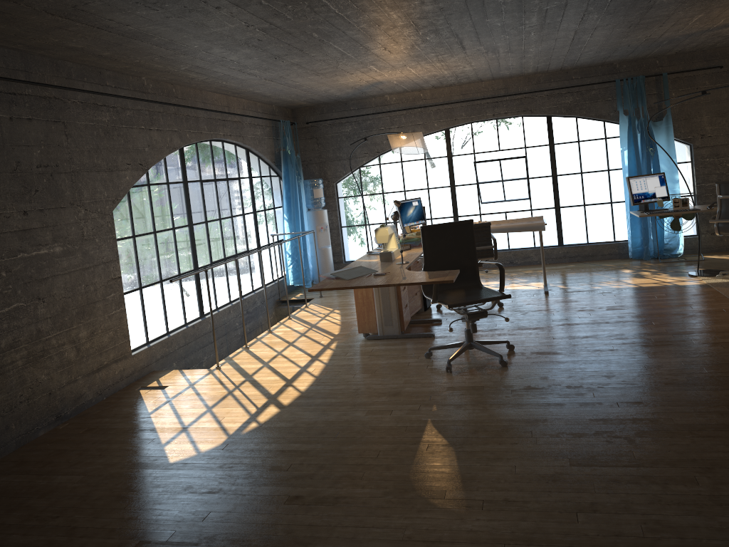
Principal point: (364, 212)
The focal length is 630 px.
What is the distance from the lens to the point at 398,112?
28.7 ft

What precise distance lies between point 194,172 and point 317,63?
2681cm

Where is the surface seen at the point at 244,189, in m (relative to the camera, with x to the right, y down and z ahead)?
(-6.61, -1.28, 34.60)

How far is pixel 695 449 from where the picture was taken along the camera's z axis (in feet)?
9.65

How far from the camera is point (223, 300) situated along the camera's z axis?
2557cm

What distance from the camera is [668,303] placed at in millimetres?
5640

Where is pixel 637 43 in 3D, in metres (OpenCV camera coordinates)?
(2.89, -1.79, 6.65)

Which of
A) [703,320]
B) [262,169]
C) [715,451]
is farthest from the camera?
[262,169]

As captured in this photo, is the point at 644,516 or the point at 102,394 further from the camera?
the point at 102,394

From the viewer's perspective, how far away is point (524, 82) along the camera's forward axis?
8.29 meters

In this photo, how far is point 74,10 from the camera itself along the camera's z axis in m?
3.45

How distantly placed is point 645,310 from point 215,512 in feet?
13.6

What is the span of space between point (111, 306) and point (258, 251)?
160cm

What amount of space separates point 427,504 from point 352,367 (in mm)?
2116

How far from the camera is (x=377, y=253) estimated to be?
5.59 m

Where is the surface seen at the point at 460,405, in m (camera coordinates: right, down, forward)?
(0.58, 1.17, 3.79)

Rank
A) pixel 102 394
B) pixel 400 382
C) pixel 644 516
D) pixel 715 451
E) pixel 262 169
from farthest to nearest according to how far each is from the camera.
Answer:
pixel 262 169 > pixel 102 394 > pixel 400 382 > pixel 715 451 > pixel 644 516

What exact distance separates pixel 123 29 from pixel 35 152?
1.07 meters

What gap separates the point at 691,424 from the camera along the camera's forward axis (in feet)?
10.5

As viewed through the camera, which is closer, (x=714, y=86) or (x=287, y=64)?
(x=287, y=64)

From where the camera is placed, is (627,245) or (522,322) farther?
(627,245)

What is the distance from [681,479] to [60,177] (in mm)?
4173

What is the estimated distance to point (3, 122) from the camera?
158 inches
